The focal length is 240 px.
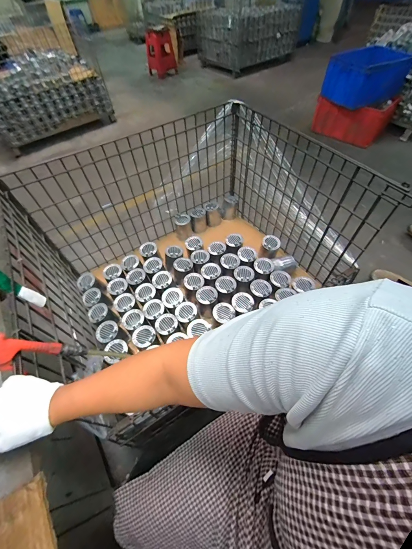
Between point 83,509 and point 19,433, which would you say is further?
point 83,509

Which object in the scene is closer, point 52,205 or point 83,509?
point 83,509

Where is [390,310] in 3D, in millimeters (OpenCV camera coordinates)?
(109, 20, 144)

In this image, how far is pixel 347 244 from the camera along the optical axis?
3.022 ft

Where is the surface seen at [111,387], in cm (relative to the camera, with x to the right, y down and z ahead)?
(-13.1, 15.3, 33.1)

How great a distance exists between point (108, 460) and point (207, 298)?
0.795 m

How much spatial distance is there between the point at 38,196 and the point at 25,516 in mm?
909

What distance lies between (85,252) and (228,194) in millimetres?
834

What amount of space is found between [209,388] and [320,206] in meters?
0.906

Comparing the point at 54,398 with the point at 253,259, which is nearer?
the point at 54,398

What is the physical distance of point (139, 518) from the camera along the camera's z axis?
0.453 meters

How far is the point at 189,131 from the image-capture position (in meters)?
0.999

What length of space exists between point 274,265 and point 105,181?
2.670 feet

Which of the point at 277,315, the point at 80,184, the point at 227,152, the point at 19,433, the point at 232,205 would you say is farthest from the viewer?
the point at 232,205

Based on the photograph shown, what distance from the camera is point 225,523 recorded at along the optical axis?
39.5 centimetres

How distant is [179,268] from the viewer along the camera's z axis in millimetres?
1070

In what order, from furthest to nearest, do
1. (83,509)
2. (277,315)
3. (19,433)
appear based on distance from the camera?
(83,509) → (19,433) → (277,315)

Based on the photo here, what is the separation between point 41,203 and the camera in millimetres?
894

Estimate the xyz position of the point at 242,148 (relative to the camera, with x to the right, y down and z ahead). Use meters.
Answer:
(0.177, -0.616, 1.149)

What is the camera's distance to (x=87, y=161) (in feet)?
2.864

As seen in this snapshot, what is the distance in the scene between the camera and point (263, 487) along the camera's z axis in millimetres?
368

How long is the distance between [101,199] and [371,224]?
1.027 meters

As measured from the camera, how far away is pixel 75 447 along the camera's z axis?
0.815m
